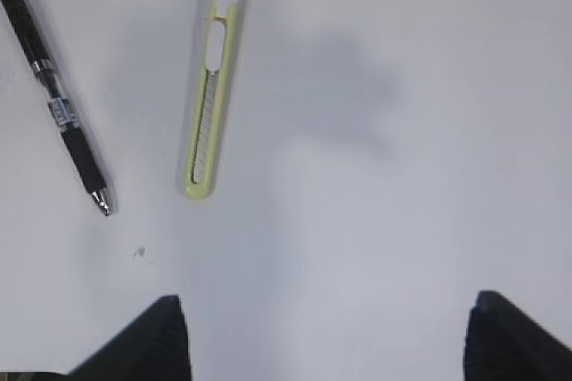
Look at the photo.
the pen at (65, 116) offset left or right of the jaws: left 5.6 inches
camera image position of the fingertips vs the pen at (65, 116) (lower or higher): lower
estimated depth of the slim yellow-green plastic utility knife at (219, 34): 12.5 inches
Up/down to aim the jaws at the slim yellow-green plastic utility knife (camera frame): up
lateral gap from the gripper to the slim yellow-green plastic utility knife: left 2.2 inches
